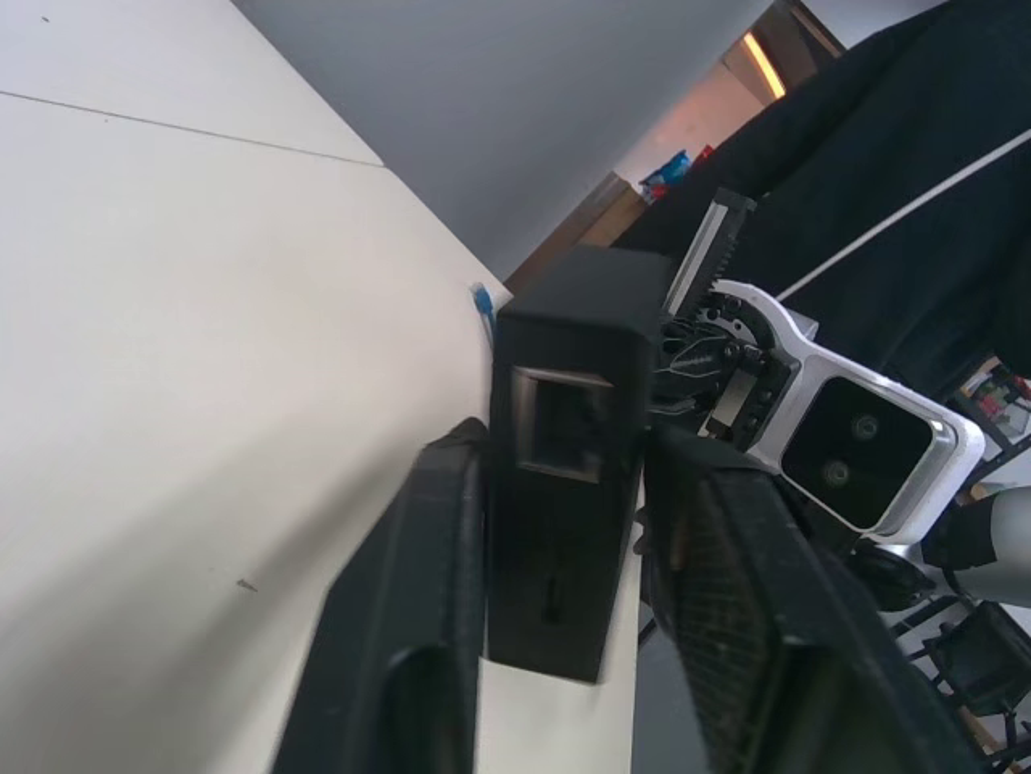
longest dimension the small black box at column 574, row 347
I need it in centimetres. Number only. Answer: 7.2
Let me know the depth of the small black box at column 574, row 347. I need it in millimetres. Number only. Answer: 81
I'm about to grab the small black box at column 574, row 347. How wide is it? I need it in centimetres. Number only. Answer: 2.0
